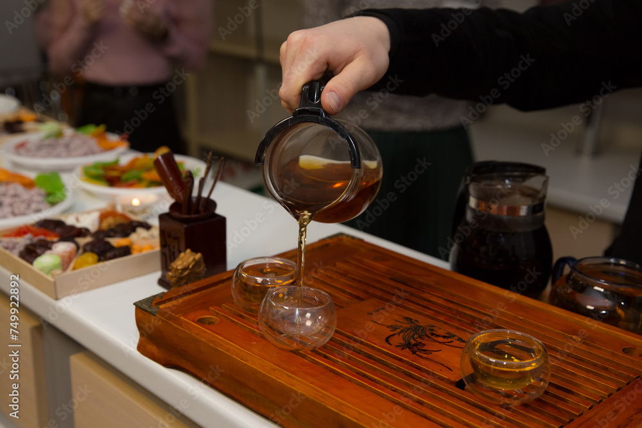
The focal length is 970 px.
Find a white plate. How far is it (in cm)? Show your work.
Pixel: (139, 190)
Opposite edges: (80, 187), (205, 167)
Span in the image = sqrt((205 - 80)^2 + (187 - 167)^2) = 127 px
Physical span ≈ 21.4 cm
Distance = focal length * physical span / span in the image = 970 * 21.4 / 127 = 163.4 cm
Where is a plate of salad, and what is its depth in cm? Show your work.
Pixel: (132, 174)
Opposite edges: (79, 180), (204, 165)
Span in the image = sqrt((204 - 79)^2 + (180 - 165)^2) = 126 px
Physical span ≈ 21.7 cm
Distance = focal length * physical span / span in the image = 970 * 21.7 / 126 = 167.1 cm
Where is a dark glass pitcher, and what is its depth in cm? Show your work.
Pixel: (504, 228)
Opposite edges: (497, 162), (510, 289)
Span in the image = sqrt((510 - 497)^2 + (289 - 162)^2) = 128 px
Physical span ≈ 16.5 cm
Distance = focal length * physical span / span in the image = 970 * 16.5 / 128 = 125.0 cm
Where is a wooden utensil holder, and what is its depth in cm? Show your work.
Pixel: (192, 239)
Opposite edges: (160, 248), (225, 230)
Span in the image = sqrt((225 - 160)^2 + (248 - 230)^2) = 67 px
Physical span ≈ 8.9 cm
Distance = focal length * physical span / span in the image = 970 * 8.9 / 67 = 128.9 cm
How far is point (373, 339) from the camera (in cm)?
108.6
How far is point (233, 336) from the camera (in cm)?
108.4
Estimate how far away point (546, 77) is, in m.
1.45
